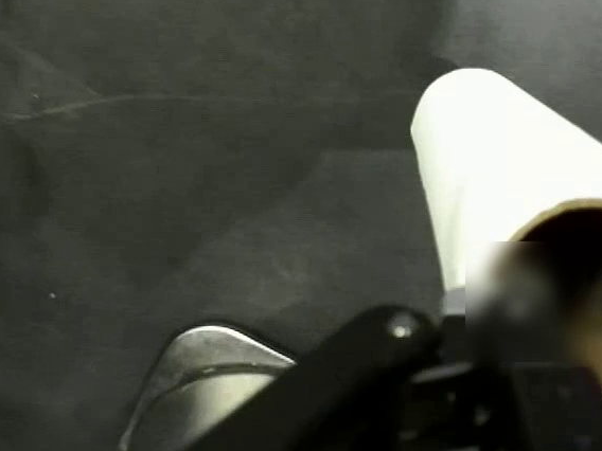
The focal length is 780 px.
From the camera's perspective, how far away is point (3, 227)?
46.9cm

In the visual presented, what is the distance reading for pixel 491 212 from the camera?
15.4 cm

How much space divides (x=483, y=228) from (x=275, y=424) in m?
0.07

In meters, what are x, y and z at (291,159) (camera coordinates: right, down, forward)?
(-0.004, -0.036, 0.431)

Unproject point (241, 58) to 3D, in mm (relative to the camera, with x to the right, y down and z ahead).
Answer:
(-30, -87, 412)

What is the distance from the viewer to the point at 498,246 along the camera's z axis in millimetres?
144

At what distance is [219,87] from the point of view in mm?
420

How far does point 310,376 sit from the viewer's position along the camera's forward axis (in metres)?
0.11

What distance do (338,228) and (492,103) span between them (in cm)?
22.2

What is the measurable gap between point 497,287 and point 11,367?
0.43 meters

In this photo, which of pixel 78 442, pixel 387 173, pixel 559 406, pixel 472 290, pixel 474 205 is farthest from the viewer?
pixel 78 442

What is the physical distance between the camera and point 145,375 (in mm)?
495

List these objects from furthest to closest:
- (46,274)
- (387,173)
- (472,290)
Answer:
(46,274), (387,173), (472,290)

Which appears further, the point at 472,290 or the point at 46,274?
the point at 46,274

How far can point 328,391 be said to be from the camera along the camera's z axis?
0.11 meters

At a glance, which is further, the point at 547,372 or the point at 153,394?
the point at 153,394

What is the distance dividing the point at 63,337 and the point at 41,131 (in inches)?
4.94

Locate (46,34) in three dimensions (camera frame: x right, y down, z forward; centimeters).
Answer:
(-12.7, -9.8, 42.1)

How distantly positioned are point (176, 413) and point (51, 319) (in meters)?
0.09

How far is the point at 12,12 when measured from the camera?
1.371ft

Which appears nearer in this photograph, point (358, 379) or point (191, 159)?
point (358, 379)

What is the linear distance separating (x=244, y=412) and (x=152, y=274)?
1.224 ft

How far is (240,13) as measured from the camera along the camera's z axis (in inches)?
15.85
